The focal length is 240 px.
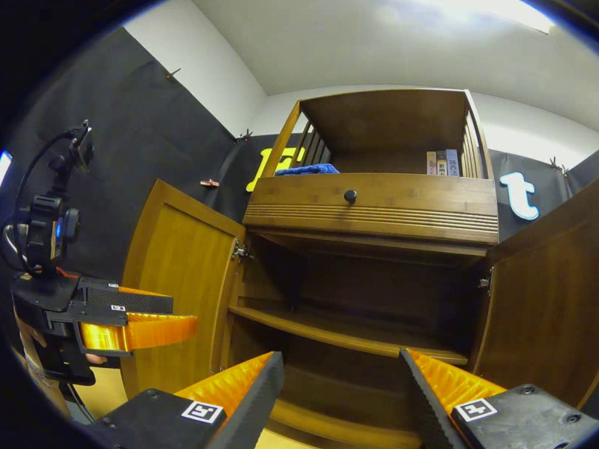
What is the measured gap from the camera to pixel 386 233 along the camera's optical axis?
0.41m

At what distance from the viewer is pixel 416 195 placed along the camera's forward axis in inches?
16.51

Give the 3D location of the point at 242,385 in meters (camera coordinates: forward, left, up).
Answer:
(0.094, 0.034, -0.091)

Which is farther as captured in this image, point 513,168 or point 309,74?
point 309,74

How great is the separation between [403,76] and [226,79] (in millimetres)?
1565

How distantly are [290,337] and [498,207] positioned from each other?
1.05 meters

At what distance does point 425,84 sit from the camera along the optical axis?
157.5 centimetres

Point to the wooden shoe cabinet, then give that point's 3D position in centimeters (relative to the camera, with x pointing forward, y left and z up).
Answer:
[374, 211], at (44.6, -14.5, 3.0)

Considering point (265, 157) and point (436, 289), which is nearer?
point (436, 289)

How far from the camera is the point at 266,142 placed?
4.587 feet

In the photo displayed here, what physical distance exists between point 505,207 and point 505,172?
0.815 feet

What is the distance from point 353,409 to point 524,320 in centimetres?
56.5

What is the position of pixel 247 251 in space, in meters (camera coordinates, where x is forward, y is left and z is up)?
(0.596, 0.134, -0.076)

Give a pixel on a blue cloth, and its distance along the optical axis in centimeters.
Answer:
[306,169], 63.0 centimeters

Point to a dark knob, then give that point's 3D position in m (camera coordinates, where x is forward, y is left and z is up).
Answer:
[350, 195], at (0.466, -0.100, 0.066)

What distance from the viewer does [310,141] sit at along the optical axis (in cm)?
95.5

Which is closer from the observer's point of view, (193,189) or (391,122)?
(391,122)

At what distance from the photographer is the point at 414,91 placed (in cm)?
59.0

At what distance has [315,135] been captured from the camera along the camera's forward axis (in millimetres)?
1007

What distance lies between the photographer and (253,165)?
4.432ft
